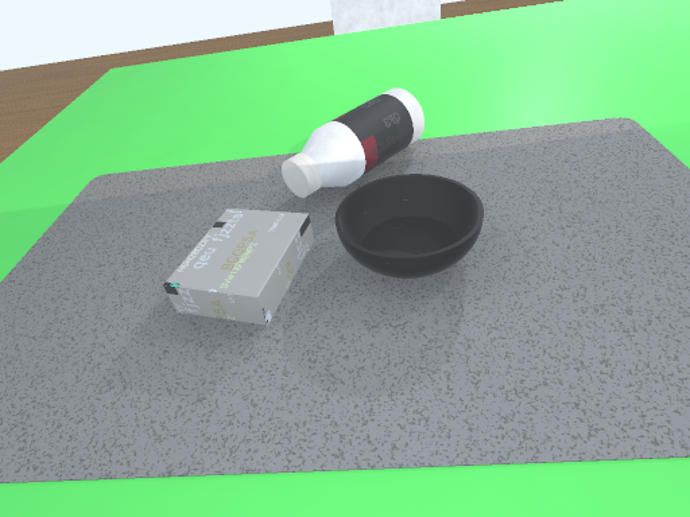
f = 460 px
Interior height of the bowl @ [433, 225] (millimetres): 25
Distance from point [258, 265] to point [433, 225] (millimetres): 118
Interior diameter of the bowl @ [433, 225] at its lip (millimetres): 83
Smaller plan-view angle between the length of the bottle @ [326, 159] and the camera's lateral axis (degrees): 46
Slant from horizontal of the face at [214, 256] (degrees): 0
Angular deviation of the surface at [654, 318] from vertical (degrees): 90
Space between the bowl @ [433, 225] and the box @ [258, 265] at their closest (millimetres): 22
